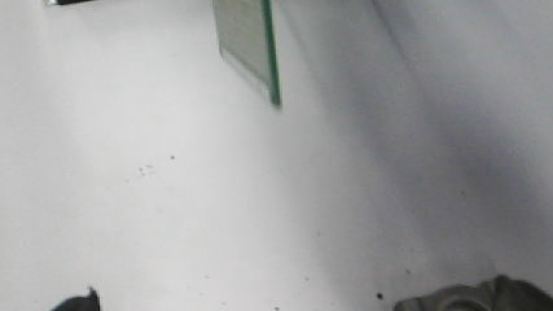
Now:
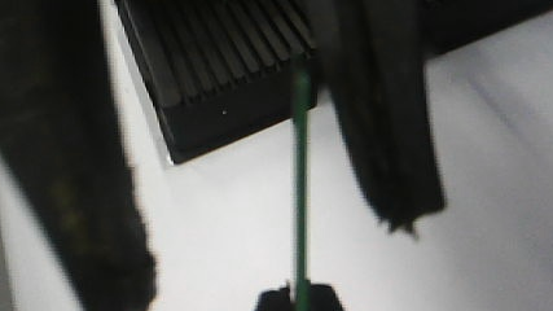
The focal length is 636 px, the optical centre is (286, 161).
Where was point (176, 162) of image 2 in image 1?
[59, 2]
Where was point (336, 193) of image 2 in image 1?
[215, 64]
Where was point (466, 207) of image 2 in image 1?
[332, 99]
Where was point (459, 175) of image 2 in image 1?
[333, 69]
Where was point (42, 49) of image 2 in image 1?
moved
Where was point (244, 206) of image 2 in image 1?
[121, 59]
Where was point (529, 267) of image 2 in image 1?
[373, 160]
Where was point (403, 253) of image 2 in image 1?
[266, 129]
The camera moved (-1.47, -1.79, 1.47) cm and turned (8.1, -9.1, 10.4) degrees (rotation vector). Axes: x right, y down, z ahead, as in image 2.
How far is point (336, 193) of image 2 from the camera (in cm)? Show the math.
In image 1: (215, 64)
Lens distortion: small
Corrected for the turn = (215, 64) rotated by (-8.1, 9.1, -10.4) degrees = (308, 160)
Shift in y = 160 − 193 = -33 px
Pixels from centre = 160 − 161 = -1 px
Depth = (focal length × move down − pixels from centre × move ahead) ÷ shift = (636 × (-1.79) − (-1) × 1.47) ÷ (-33) = (-1138.44 − (-1.47)) ÷ (-33) = -1136.97 ÷ (-33) = 34.5 cm
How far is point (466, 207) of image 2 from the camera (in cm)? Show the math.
In image 1: (332, 99)
Lens distortion: small
Corrected for the turn = (332, 99) rotated by (-8.1, 9.1, -10.4) degrees = (431, 172)
Shift in x = 431 − 466 = -35 px
Pixels from centre = 431 − 286 = 145 px
Depth = (focal length × move right − pixels from centre × move ahead) ÷ shift = (636 × (-1.47) − 145 × 1.47) ÷ (-35) = (-934.92 − 213.15) ÷ (-35) = -1148.07 ÷ (-35) = 32.8 cm
